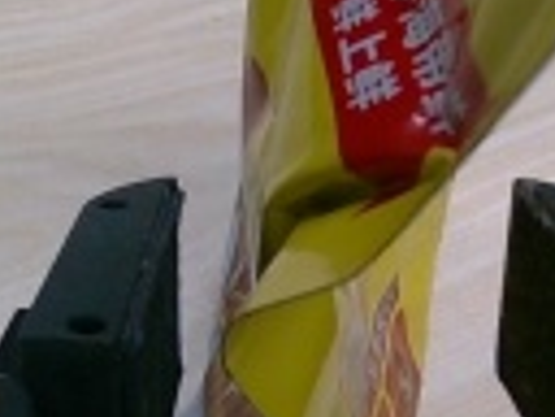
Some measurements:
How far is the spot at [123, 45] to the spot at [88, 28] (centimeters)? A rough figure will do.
1 centimeter
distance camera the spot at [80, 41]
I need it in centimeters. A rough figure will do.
25 centimeters
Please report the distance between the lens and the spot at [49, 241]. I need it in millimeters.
198 millimeters
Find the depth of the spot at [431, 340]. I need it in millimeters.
196 millimeters
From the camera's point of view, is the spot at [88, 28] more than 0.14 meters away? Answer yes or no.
yes
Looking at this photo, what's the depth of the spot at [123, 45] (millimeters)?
249 millimeters
